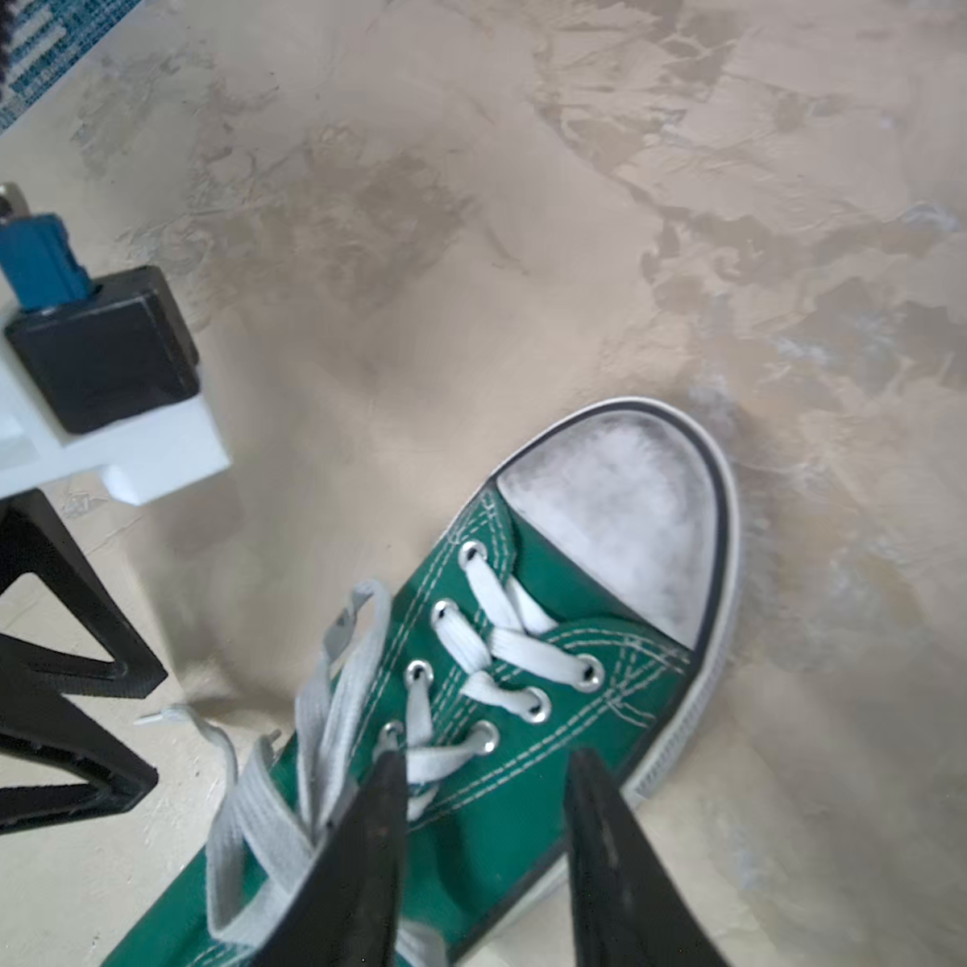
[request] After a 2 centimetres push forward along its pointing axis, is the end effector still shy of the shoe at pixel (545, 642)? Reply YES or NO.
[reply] YES
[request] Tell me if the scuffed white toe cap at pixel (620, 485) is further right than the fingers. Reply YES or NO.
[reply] YES
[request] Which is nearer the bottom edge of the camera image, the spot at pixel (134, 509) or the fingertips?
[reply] the fingertips
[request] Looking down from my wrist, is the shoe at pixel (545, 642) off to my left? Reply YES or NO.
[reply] NO
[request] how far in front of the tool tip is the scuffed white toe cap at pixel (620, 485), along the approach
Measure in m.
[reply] 0.074 metres
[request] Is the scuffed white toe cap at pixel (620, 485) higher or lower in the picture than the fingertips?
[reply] higher
